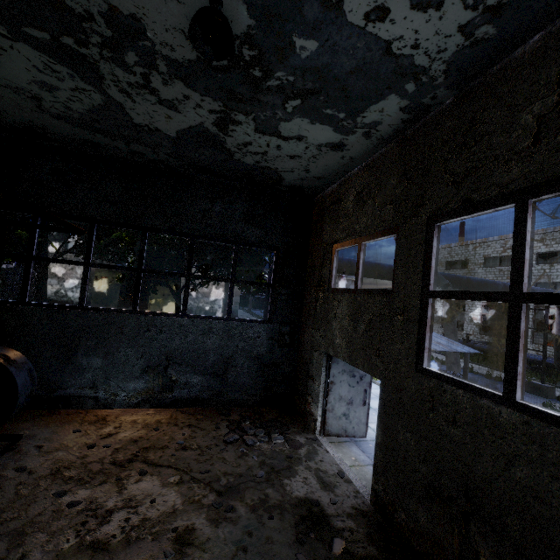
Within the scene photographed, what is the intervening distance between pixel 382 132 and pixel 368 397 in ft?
21.0

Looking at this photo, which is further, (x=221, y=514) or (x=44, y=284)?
(x=44, y=284)

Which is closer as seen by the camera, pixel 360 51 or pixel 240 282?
pixel 360 51

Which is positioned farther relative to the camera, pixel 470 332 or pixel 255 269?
pixel 470 332

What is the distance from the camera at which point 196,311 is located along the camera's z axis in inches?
1182

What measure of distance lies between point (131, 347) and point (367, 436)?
7.02 meters

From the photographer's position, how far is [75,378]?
7.40 meters

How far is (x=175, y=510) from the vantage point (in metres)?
4.45

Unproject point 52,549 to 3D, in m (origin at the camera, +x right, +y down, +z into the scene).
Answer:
(-2.96, 3.49, 3.63)

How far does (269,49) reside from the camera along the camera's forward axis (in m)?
3.84

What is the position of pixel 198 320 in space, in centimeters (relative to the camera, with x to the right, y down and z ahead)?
(-243, 121, 830)

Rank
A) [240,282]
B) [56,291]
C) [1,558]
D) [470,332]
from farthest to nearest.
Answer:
[470,332]
[56,291]
[240,282]
[1,558]

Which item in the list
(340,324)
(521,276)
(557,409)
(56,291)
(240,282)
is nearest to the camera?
(521,276)

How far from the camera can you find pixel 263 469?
5.72 meters

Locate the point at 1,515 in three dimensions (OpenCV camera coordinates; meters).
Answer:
(-4.01, 3.40, 4.03)

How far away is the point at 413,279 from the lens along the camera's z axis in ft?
15.4

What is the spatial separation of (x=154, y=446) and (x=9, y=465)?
2419 millimetres

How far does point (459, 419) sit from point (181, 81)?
6.51 meters

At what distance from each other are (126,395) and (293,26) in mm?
8824

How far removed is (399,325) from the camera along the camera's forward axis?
16.0 ft

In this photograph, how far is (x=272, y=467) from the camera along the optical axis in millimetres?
5812

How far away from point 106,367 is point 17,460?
2.60 metres

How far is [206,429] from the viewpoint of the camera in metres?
7.09
